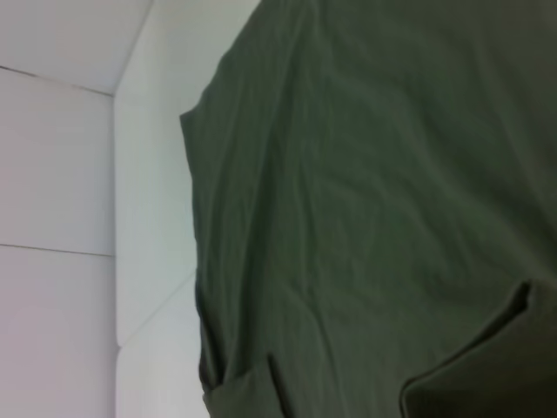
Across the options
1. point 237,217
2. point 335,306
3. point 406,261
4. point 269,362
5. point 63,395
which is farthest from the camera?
point 63,395

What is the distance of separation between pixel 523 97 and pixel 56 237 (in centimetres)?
93.5

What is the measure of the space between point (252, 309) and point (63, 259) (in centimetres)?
62.5

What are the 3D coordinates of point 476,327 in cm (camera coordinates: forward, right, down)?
(29.8, 10.8, 6.6)

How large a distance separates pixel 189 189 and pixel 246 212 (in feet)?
0.67

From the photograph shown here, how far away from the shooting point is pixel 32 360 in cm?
90.7

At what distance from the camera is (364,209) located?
399mm

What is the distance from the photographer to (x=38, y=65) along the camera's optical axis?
1.11 meters

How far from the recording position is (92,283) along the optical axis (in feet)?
3.35

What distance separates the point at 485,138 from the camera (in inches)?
12.26

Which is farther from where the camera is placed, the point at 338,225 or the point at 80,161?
the point at 80,161

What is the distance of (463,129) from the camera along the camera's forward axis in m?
0.33

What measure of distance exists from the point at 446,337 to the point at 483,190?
0.295 feet

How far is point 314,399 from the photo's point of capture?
42.2 cm

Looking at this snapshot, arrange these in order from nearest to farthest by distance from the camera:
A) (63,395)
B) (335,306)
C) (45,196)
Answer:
(335,306) → (63,395) → (45,196)

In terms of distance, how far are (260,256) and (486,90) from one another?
0.924ft

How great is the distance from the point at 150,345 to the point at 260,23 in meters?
0.49

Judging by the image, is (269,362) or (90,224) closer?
(269,362)

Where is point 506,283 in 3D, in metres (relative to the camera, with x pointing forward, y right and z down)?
(0.286, 0.120, 0.039)

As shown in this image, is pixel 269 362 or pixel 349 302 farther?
pixel 269 362

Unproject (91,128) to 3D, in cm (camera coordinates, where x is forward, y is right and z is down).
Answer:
(116.2, -42.0, -18.0)

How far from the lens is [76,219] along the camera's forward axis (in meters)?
1.06

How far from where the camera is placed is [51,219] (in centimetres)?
103.6
